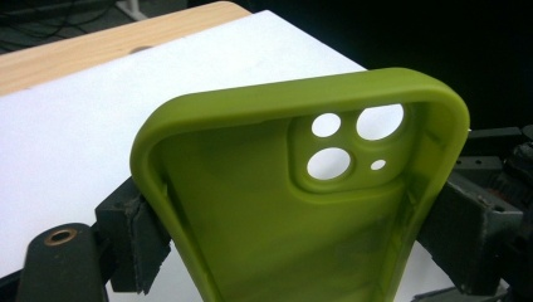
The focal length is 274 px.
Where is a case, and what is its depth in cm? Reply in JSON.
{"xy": [283, 220], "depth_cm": 8.4}
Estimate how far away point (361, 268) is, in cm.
10.2
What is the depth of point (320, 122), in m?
0.340
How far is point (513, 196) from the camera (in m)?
0.156
